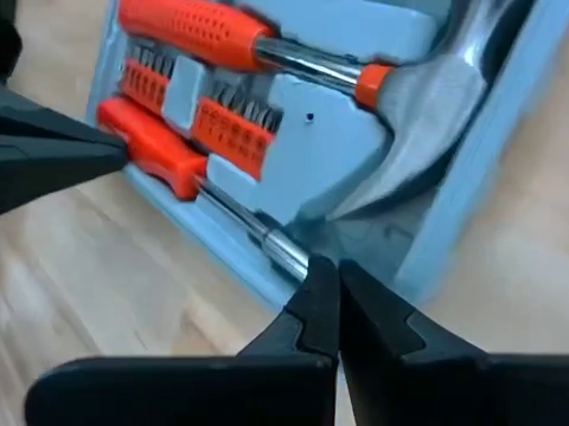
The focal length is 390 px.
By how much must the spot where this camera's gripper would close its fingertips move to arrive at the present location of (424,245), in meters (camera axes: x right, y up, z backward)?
(0.023, 0.010, 0.001)

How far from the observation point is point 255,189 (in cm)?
14.7

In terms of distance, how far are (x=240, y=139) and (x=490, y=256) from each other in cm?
9.9

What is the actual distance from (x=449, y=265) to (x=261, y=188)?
0.233 ft

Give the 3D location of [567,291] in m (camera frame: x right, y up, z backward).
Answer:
(0.070, -0.020, -0.091)

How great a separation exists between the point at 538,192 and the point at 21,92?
1.522 feet

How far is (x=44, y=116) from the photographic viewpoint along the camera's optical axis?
7.43 inches

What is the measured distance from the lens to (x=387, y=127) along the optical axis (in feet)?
0.36

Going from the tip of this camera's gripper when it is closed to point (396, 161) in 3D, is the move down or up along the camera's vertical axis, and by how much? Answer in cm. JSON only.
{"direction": "up", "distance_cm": 3.3}

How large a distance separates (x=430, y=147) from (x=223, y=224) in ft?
0.31

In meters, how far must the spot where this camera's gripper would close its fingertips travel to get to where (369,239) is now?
0.02

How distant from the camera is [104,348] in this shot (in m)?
0.26

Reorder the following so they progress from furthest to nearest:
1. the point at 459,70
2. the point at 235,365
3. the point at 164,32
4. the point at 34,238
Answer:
the point at 34,238
the point at 164,32
the point at 459,70
the point at 235,365

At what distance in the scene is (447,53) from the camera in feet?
0.32

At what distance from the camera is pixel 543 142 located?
95mm

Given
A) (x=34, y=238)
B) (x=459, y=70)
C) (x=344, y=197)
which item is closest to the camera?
(x=459, y=70)

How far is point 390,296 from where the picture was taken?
8.0 cm

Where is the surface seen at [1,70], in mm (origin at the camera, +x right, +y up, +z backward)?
(-159, 80, -224)

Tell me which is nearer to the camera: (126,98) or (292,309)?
(292,309)

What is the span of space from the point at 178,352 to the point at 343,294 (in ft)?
0.50

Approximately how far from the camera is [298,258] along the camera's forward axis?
5.48 inches

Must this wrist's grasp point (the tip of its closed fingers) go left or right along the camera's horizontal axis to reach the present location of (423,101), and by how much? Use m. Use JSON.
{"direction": "right", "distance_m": 0.021}

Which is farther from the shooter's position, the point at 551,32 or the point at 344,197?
the point at 344,197

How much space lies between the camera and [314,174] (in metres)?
0.13

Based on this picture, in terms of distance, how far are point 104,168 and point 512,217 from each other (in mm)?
178

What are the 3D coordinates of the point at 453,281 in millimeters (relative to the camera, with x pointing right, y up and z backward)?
(50, -20, -111)

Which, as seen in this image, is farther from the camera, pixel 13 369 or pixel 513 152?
pixel 13 369
